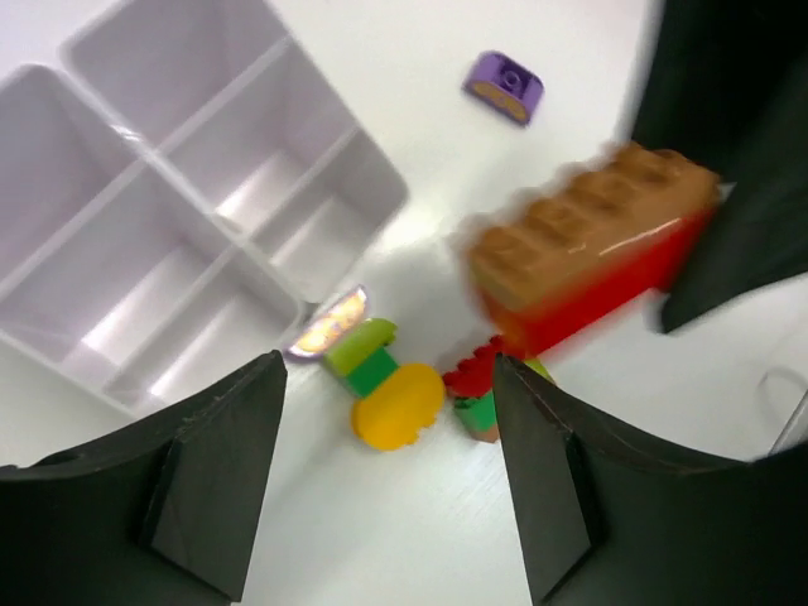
Input: After mirroring the image left-to-right, on which side of the gripper, right or left, would the purple brick at (498, 81) sit?
Output: Left
Input: Turning the photo 90 degrees so its left edge becomes the bottom, would the purple brick at (498, 81) be below or above the gripper?
Output: Above
Input: Does the right side of the frame lie nearer to the white tray at (128, 272) than the left side does?
Output: No
